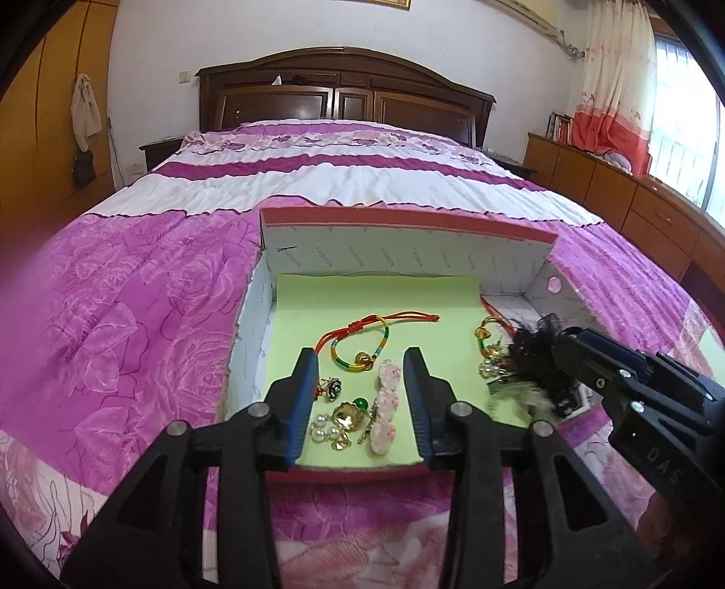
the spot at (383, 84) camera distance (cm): 144.7
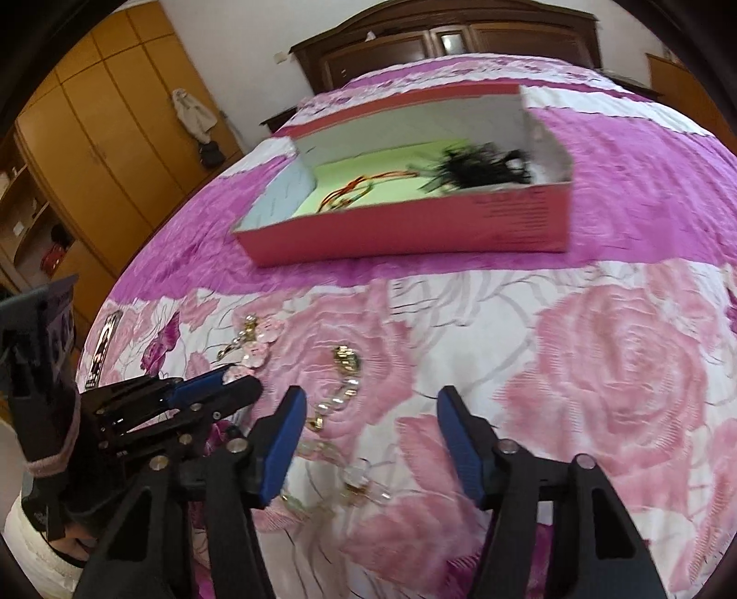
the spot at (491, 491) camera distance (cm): 6.2
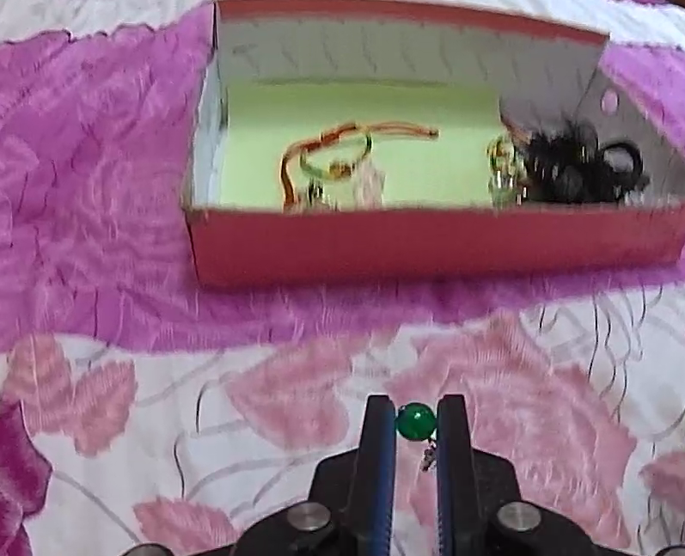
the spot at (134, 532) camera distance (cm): 15.4
